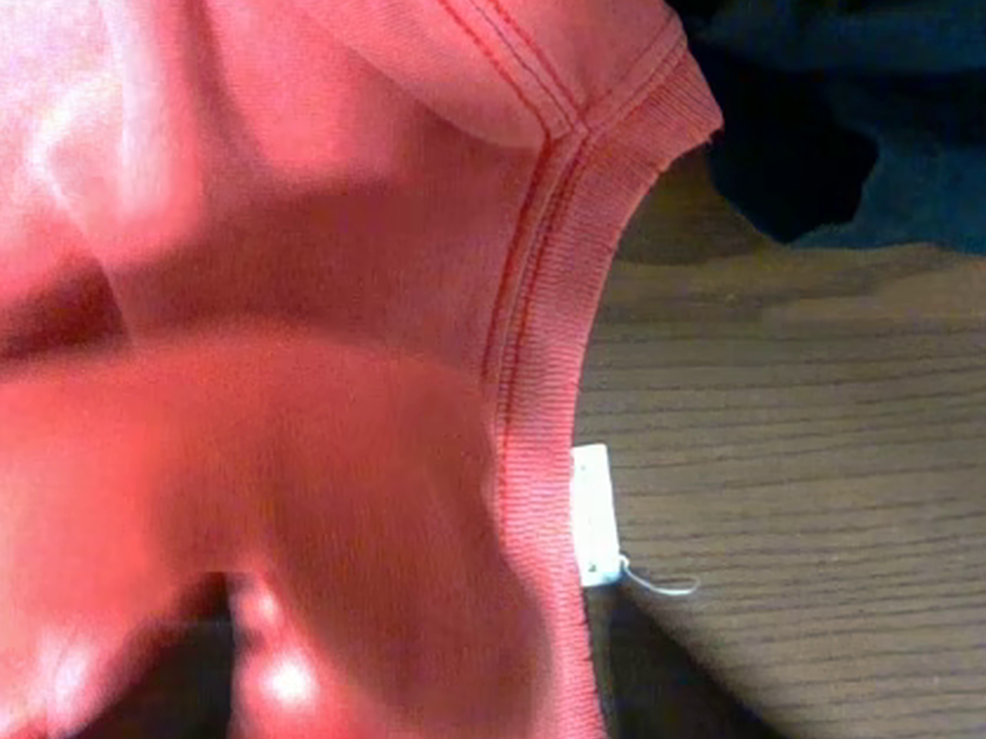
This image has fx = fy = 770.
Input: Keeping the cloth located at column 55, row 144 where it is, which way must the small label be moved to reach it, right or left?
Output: left
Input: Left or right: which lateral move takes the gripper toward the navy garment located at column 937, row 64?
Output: right
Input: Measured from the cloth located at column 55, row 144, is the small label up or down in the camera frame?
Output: down
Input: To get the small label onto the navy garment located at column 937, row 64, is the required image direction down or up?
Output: up
